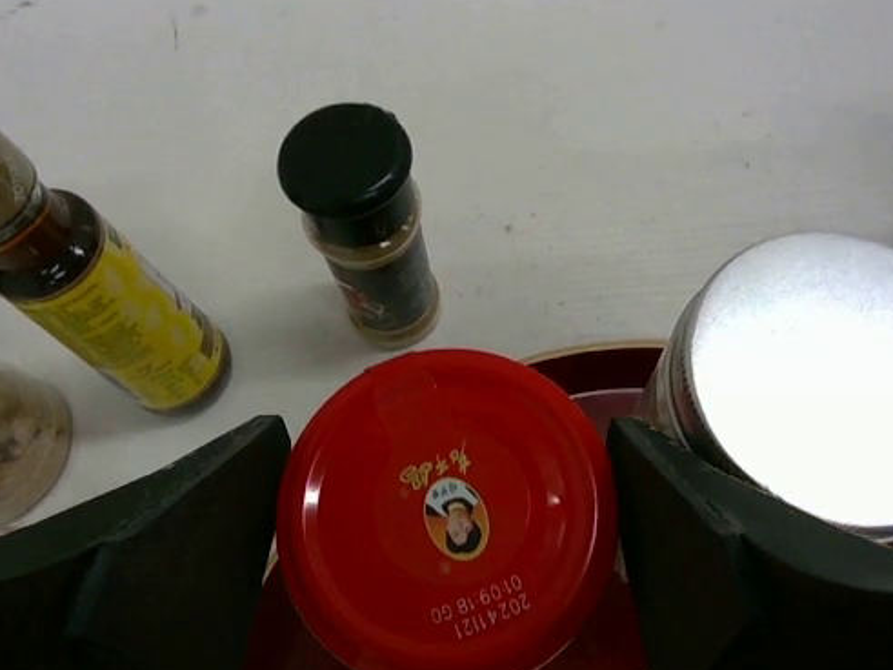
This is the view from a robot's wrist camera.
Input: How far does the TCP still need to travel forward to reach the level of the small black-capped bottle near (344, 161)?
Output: 96 mm
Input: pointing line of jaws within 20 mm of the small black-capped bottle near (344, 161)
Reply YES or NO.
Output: NO
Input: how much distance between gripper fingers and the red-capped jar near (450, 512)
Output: 20 mm
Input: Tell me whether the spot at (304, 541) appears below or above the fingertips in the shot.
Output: below
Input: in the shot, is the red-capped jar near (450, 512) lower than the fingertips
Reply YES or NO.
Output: YES
